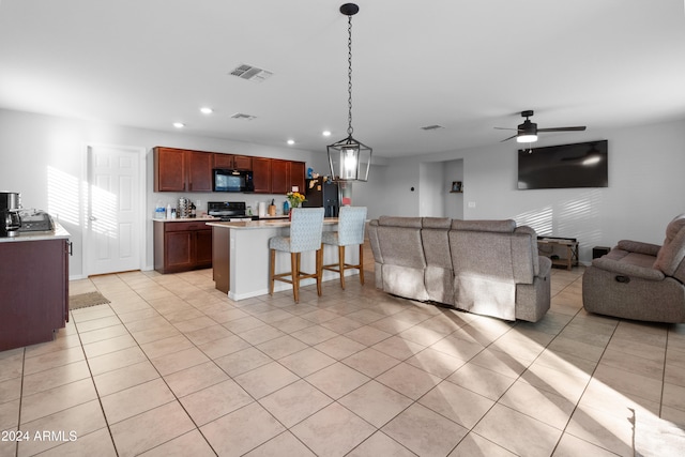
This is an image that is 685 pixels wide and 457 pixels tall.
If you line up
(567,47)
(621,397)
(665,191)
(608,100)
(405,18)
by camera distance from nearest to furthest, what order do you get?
(621,397), (405,18), (567,47), (608,100), (665,191)

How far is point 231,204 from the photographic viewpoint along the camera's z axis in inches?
265

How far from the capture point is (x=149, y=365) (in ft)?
7.93

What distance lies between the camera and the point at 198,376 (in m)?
2.27

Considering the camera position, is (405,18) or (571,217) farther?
(571,217)

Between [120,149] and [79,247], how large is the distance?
1686 mm

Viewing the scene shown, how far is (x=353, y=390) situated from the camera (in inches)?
82.7

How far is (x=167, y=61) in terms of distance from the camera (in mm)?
3131

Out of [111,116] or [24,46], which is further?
[111,116]

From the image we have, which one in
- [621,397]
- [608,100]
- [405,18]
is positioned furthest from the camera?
[608,100]

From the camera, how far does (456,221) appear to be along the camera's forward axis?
3.46 meters

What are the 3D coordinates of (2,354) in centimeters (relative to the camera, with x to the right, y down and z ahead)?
(-257, 95, 257)

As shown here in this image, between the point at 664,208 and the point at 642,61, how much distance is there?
365 centimetres

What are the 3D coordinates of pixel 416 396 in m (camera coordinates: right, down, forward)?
(0.44, 1.00, 2.03)

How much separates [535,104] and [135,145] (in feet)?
20.2

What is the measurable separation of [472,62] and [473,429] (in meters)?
3.01

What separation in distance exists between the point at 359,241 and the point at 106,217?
13.6ft

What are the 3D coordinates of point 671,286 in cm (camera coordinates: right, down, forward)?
(293, 51, 303)

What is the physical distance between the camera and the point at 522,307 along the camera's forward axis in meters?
3.11

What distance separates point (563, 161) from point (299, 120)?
5.03 meters

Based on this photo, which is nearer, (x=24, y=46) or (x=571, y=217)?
(x=24, y=46)

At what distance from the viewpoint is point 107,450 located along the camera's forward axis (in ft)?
5.19

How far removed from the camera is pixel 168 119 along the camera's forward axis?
512cm
